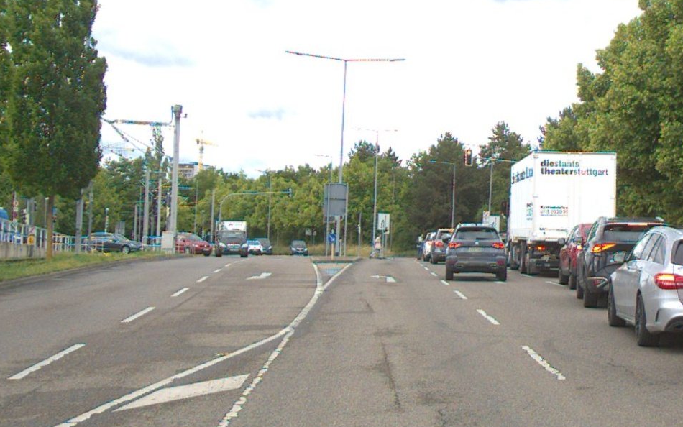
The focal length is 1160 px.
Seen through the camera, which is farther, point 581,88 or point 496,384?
point 581,88

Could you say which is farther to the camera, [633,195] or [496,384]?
[633,195]

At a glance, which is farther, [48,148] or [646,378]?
[48,148]

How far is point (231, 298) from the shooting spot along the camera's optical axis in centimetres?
2195

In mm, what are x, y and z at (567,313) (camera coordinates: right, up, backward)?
(3740, -1580, -19007)

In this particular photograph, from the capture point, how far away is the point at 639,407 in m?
9.64

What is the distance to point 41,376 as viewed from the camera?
1116 centimetres

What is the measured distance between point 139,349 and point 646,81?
111 ft

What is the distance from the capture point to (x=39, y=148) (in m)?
35.6

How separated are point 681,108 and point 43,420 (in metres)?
38.1

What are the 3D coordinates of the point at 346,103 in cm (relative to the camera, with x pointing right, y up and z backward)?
(29, 620, -6918)

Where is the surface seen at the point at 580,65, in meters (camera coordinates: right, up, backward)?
(13.05, 7.73, -62.66)

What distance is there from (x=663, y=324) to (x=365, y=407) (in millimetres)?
5565

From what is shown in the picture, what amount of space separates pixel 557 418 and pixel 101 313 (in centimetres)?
1083

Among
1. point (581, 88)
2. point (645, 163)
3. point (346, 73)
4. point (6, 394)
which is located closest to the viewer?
point (6, 394)

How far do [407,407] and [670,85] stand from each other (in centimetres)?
3627

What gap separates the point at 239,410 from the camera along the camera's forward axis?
9211 millimetres

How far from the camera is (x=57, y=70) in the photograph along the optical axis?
35.2m

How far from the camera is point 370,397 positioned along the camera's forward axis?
388 inches

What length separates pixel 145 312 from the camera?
18.6 metres

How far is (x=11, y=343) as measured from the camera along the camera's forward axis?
14.2 meters

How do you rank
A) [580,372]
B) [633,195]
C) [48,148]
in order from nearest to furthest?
[580,372]
[48,148]
[633,195]

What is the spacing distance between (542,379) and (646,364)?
5.86 feet
